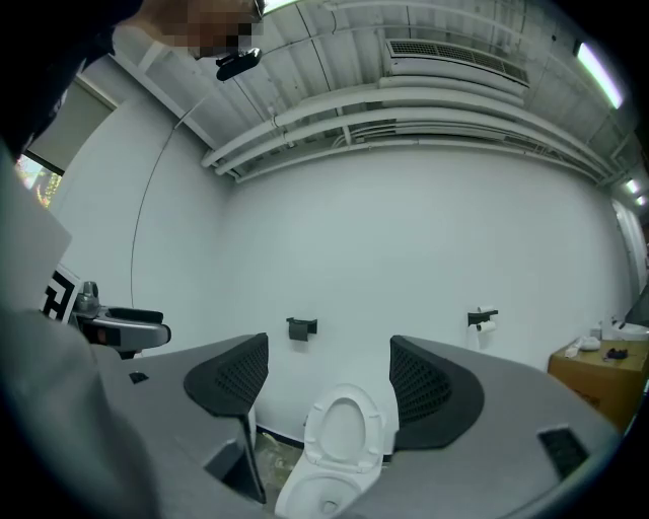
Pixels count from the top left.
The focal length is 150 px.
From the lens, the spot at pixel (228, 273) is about 52 in away.
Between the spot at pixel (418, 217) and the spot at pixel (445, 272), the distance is 16 in.
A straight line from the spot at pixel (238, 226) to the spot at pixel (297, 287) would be 38 in long.
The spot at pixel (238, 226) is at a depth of 56 in.
